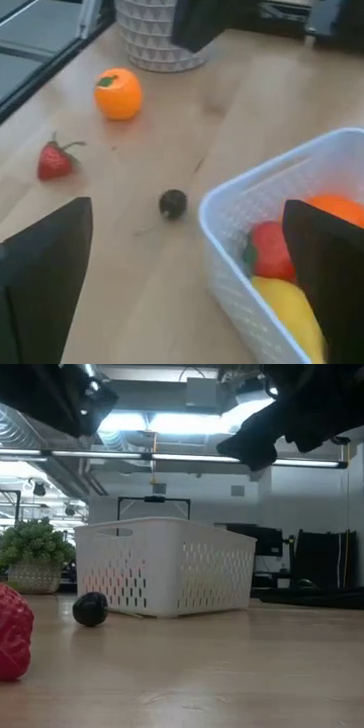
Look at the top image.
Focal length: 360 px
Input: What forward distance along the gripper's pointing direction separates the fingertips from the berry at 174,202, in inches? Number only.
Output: 6.8
